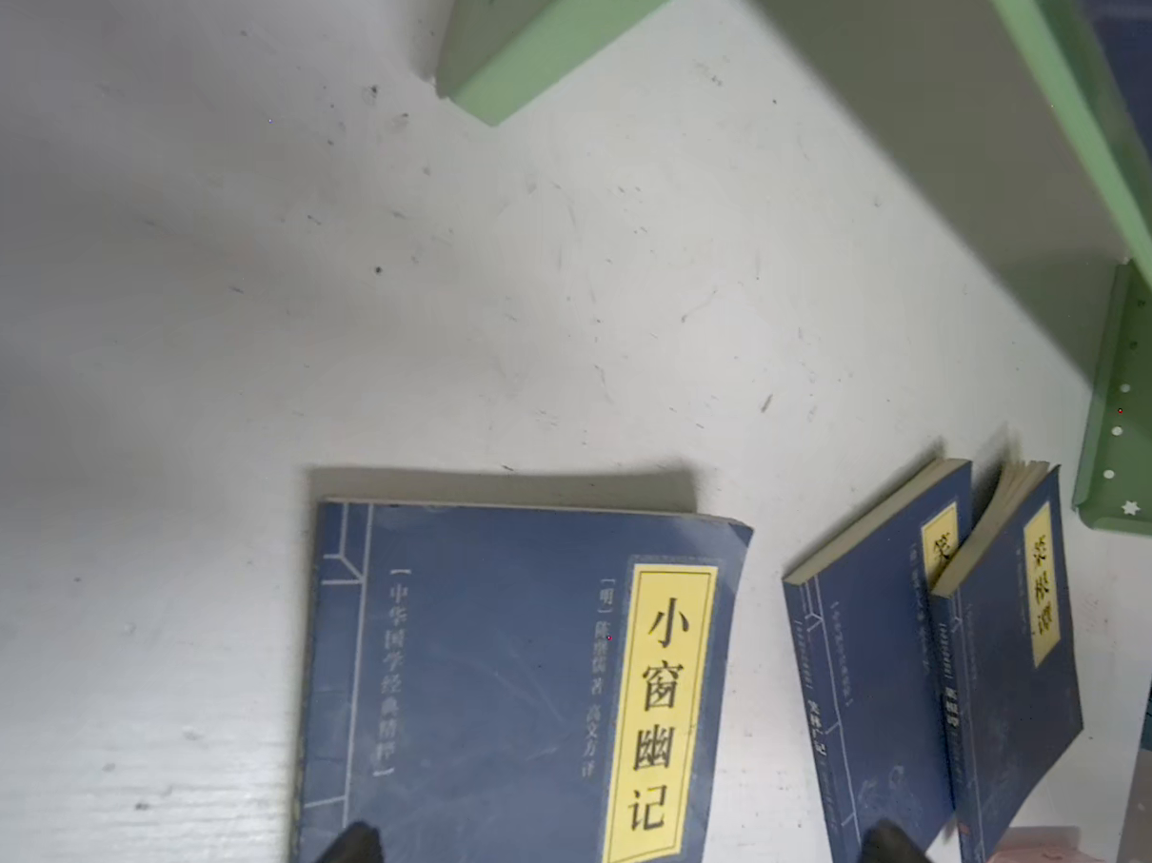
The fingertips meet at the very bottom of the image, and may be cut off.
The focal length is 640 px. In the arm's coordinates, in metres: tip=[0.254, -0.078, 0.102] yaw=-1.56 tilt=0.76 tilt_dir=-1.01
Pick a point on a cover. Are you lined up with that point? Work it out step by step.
Cover: at (521, 637)
Spot straight below the gripper: (397, 682)
Gap right in the image ≈ 0.034 m
Gap up in the image ≈ 0.005 m
Image right, in the arm's axes = (cos(yaw), sin(yaw)) = (cos(-1.56), sin(-1.56)) = (0.011, -1.000)
Image up, in the arm's axes = (-sin(yaw), cos(yaw)) = (1.000, 0.011)
Move = gap right × image right + gap up × image up = 0.034 × (0.011, -1.000) + 0.005 × (1.000, 0.011) = (0.005, -0.034) m
Target = tip + move = (0.254, -0.078) + (0.005, -0.034) = (0.259, -0.112) m
Length of the move = √(0.005² + (-0.034)²) = 0.034 m
Lined up (within 0.02 m)? 0.034 ≥ 0.02, so no
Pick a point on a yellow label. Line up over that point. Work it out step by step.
Yellow label: at (673, 589)
Spot straight below the gripper: (397, 682)
Gap right in the image ≈ 0.083 m
Gap up in the image ≈ 0.011 m
Image right, in the arm's axes = (cos(yaw), sin(yaw)) = (cos(-1.56), sin(-1.56)) = (0.011, -1.000)
Image up, in the arm's axes = (-sin(yaw), cos(yaw)) = (1.000, 0.011)
Move = gap right × image right + gap up × image up = 0.083 × (0.011, -1.000) + 0.011 × (1.000, 0.011) = (0.012, -0.083) m
Target = tip + move = (0.254, -0.078) + (0.012, -0.083) = (0.266, -0.161) m
Length of the move = √(0.012² + (-0.083)²) = 0.084 m
Already lined up (within 0.02 m)? 0.084 ≥ 0.02, so no
